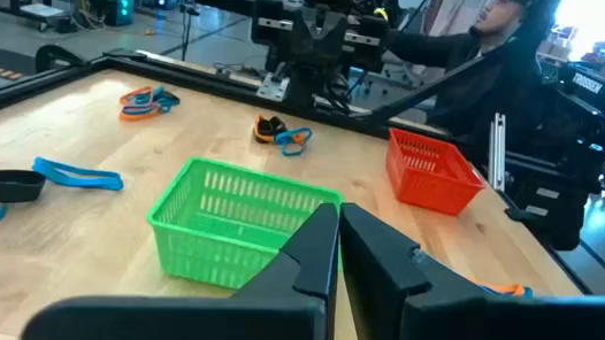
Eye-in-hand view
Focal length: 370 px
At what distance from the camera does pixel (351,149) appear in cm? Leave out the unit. 62.6
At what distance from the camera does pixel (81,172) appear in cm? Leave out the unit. 37.5
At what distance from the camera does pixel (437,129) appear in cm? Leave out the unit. 79.2
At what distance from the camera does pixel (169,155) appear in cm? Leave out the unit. 45.8
